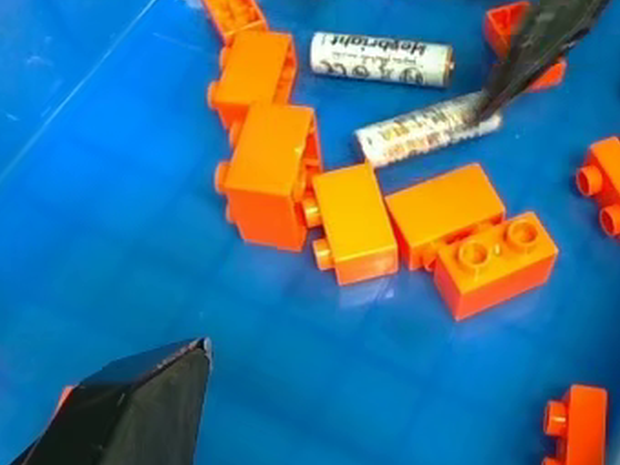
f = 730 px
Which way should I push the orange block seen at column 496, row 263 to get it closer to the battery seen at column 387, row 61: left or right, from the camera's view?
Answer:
left
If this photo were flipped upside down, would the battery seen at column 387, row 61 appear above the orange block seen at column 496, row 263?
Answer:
no
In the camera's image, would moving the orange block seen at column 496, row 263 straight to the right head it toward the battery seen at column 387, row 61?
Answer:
no
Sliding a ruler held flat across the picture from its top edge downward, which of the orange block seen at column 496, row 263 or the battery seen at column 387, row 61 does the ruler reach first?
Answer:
the battery
